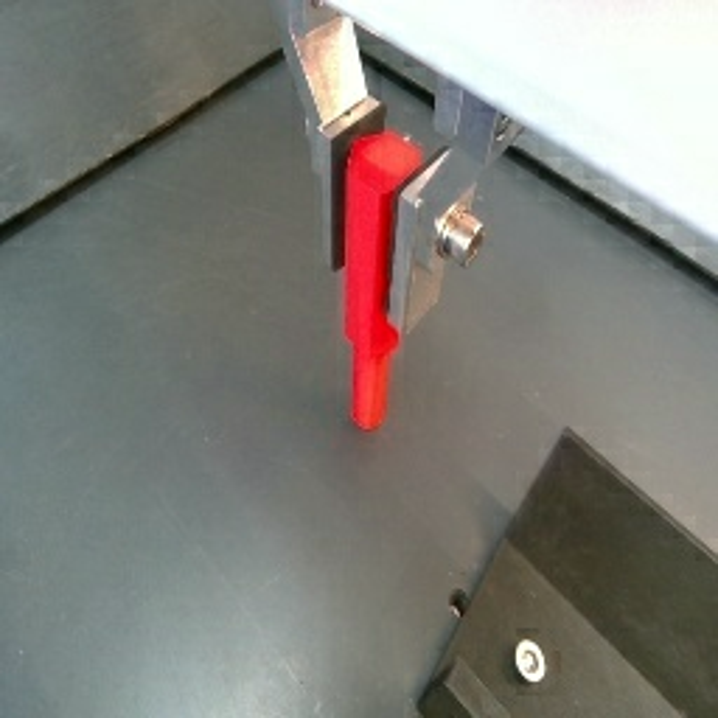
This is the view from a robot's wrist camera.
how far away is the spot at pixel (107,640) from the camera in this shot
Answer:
15.7 centimetres
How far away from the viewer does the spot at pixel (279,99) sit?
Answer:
31.2 centimetres
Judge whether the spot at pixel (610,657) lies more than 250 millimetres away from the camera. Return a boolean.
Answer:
false
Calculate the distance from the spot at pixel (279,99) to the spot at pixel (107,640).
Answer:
26.9 centimetres
